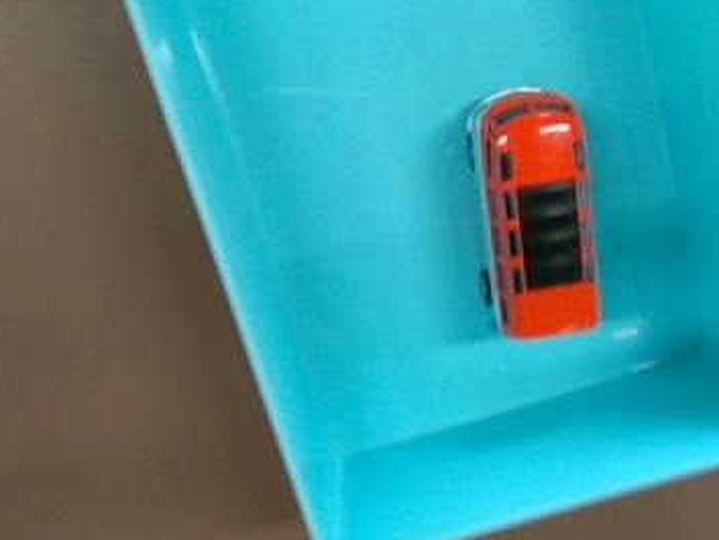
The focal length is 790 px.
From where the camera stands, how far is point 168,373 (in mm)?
436

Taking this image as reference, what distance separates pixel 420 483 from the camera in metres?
0.40

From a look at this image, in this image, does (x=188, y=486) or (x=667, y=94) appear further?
(x=188, y=486)

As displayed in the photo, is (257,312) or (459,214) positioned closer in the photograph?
(257,312)

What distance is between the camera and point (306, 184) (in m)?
0.42

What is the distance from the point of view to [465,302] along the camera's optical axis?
43.8cm

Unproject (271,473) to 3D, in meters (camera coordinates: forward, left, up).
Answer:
(0.452, 0.051, -0.118)

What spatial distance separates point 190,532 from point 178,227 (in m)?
0.18

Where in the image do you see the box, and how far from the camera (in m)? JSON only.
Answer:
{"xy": [290, 420], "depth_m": 0.363}

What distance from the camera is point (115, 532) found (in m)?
0.45

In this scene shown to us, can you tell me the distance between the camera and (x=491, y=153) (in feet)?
1.23

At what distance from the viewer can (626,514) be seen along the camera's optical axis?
468mm

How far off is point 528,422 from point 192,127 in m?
0.24

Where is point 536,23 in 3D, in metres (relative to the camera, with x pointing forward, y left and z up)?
(0.410, -0.090, 0.126)

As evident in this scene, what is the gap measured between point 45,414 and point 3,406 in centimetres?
2.4

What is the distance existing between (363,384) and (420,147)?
134 mm

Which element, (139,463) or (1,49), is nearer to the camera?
(1,49)

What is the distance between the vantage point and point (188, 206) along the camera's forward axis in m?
0.42
